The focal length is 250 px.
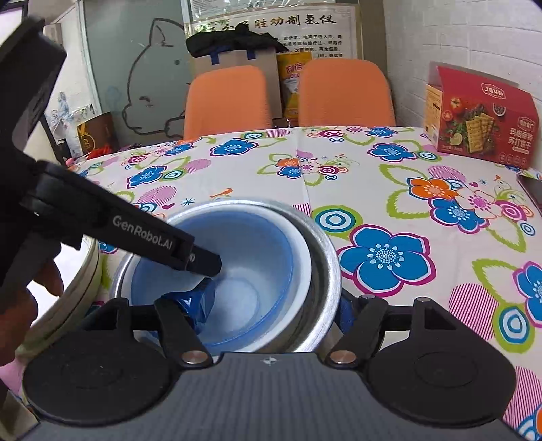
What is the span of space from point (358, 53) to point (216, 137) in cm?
107.3

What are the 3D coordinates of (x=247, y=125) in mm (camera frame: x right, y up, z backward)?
(-88, 349, -873)

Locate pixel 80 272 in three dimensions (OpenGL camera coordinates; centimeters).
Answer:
(-15.7, -4.1, -16.2)

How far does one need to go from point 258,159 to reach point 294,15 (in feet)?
3.75

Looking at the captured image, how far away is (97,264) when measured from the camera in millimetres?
192

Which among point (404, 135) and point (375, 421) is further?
point (404, 135)

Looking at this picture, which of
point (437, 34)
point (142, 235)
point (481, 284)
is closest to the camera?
point (142, 235)

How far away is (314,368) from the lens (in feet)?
0.17

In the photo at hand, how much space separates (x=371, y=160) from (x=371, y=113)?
2.018ft

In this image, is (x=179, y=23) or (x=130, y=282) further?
(x=179, y=23)

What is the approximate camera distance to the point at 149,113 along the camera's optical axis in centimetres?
142.8

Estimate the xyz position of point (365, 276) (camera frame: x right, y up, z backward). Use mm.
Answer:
(72, -42, -183)

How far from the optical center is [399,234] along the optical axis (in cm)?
21.5

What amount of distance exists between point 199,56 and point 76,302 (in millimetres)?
1242

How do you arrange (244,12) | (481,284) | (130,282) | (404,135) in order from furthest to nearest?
(244,12), (404,135), (481,284), (130,282)

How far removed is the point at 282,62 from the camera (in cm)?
109.6

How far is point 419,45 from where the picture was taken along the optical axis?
66.8 centimetres

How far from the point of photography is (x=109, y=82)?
128.7 centimetres

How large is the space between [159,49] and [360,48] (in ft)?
3.84

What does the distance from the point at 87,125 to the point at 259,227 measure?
177.9 centimetres

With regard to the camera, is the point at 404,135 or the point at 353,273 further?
the point at 404,135

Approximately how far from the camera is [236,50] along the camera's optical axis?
98.6 cm

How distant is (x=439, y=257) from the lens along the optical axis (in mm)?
184
